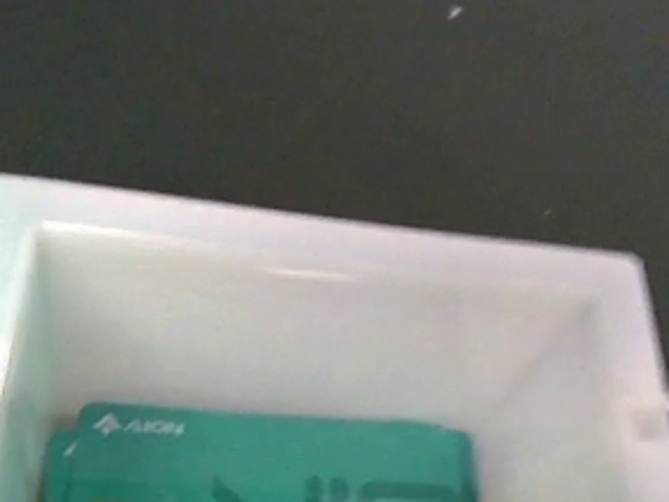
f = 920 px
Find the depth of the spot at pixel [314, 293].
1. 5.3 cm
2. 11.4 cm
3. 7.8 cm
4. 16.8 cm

4.

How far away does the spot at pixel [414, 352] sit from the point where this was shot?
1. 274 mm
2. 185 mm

2.

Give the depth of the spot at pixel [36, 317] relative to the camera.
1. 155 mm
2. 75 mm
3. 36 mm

1.

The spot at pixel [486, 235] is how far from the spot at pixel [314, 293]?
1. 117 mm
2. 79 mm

1.

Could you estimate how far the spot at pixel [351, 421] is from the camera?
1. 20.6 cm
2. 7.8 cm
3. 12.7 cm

1.

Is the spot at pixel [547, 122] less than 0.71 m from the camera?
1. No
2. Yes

2.

